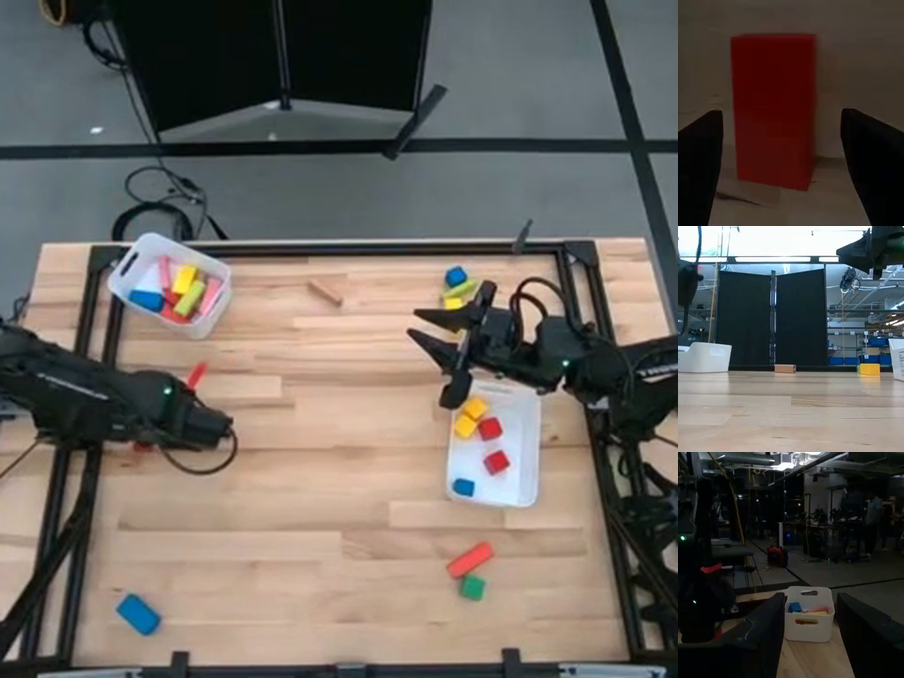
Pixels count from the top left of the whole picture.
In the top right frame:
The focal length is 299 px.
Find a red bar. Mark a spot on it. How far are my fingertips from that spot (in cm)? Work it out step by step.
Where the fingertips would meet: pixel (781, 121), depth ≈ 11.0 cm
Red bar: pixel (773, 108), depth ≈ 11.5 cm
Forward = object depth - fingertip depth = 11.5 - 11.0 = 0.5 cm
Right of the fingertips ≈ -0.3 cm
Down from the fingertips ≈ -0.4 cm
Straight-line distance = √(forward² + right² + down²) = √(0.5² + (-0.3)² + (-0.4)²) = 0.7 cm
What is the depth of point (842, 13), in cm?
11.4
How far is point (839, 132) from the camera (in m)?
0.126
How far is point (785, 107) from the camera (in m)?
0.114
